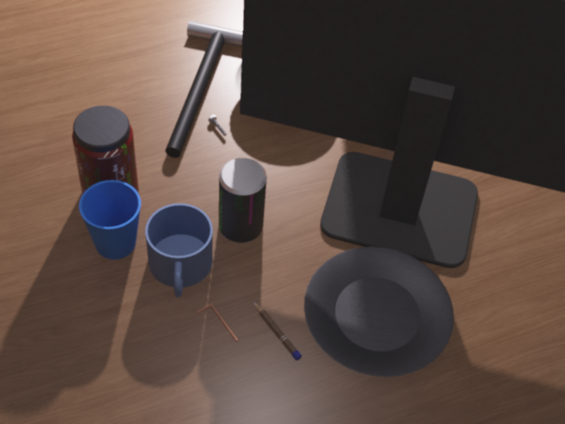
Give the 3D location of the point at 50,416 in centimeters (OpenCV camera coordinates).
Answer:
(-29.5, 26.0, 120.6)

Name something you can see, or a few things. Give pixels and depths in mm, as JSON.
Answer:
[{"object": "jar", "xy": [104, 147], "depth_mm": 1280}, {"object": "hammer", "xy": [200, 78], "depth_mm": 1542}]

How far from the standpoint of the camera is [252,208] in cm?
131.8

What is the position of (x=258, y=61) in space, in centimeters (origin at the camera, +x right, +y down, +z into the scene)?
(-3.2, -20.2, 126.7)

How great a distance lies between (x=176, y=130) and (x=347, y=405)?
0.512 meters

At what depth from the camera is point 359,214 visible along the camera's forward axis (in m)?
1.415

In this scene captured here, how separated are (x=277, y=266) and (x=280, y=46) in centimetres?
32.0

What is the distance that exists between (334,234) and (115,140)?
13.60 inches

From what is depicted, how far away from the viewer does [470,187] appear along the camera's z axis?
145.9cm

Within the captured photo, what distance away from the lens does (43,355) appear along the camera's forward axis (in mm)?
1256

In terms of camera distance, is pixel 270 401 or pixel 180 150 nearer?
pixel 270 401

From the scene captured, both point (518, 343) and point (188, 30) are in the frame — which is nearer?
point (518, 343)

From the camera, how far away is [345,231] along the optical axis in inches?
54.91

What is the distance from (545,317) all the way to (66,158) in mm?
751

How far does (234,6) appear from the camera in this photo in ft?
5.538

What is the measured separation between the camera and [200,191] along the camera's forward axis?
4.709 feet

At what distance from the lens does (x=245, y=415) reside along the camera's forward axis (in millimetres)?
1223

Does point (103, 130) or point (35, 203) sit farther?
point (35, 203)
